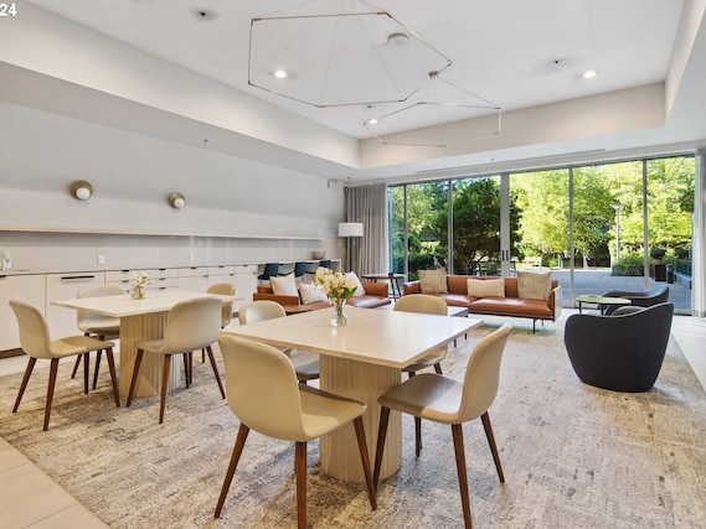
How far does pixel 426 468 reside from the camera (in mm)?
2084

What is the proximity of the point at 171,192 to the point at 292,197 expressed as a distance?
2.61 metres

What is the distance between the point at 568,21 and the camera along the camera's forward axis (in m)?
3.88

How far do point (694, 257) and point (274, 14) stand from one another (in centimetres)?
701

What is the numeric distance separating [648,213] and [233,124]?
272 inches

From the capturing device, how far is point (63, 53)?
12.3 feet

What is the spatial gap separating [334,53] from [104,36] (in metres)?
2.36

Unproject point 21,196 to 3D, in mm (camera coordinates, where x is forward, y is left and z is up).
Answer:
(4650, 3867, 797)

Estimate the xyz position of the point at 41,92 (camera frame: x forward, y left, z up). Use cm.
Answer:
(412, 322, 179)

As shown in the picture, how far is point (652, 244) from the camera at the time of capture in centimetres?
675

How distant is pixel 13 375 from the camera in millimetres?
3651

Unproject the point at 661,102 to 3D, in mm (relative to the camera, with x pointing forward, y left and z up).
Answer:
(5289, -4182, 2199)

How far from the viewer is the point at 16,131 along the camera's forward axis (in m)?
4.56

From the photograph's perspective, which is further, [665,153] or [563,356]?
[665,153]

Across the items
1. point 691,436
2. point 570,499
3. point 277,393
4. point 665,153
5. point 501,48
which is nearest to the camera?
point 277,393

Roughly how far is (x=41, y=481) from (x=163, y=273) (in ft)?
12.7

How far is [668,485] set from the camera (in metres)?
1.90

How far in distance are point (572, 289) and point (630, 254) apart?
111 cm

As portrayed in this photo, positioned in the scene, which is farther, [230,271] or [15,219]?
[230,271]

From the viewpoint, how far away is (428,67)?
15.8 feet

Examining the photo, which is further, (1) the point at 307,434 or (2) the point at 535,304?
(2) the point at 535,304

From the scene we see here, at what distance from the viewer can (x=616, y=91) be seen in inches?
219

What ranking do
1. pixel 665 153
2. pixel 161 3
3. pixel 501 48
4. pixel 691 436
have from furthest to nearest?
pixel 665 153 > pixel 501 48 > pixel 161 3 > pixel 691 436
